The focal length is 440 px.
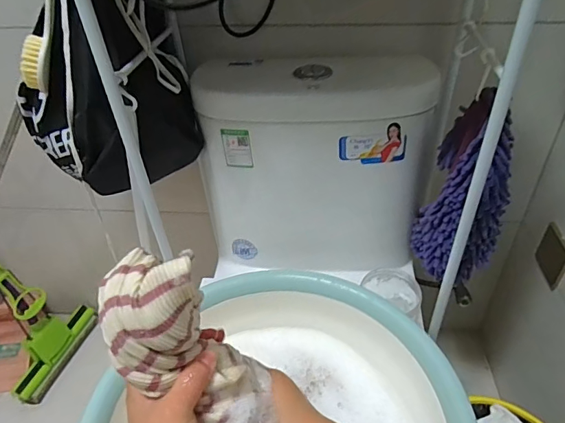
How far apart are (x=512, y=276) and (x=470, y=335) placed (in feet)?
0.832

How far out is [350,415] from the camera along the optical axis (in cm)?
50.8

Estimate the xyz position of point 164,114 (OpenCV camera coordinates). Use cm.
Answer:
(-17.5, -14.4, 64.8)

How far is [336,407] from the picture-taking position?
0.519 m

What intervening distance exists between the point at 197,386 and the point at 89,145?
0.404 metres

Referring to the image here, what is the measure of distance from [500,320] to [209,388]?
904 mm

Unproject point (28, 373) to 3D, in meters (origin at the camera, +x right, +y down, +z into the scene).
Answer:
(-0.631, 0.402, 1.085)

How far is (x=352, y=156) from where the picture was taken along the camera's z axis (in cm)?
66.2

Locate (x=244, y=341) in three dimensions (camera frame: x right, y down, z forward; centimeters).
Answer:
(-5.2, 17.8, 59.6)

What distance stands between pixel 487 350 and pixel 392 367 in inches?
27.81

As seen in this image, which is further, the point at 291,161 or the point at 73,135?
the point at 291,161

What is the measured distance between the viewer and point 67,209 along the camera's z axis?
122.9cm

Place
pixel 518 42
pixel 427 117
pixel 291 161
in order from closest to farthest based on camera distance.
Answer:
pixel 518 42
pixel 427 117
pixel 291 161

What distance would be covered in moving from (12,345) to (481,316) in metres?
1.267

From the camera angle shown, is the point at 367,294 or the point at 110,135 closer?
the point at 367,294

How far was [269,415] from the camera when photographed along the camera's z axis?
1.153 feet

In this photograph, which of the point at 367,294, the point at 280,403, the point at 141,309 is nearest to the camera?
the point at 141,309

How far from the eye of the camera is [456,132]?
0.646m

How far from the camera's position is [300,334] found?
600 millimetres

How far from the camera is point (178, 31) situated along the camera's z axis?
74.1 centimetres

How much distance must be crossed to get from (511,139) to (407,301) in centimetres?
26.2

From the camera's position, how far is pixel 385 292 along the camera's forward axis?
0.659 metres

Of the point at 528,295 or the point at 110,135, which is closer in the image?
the point at 110,135
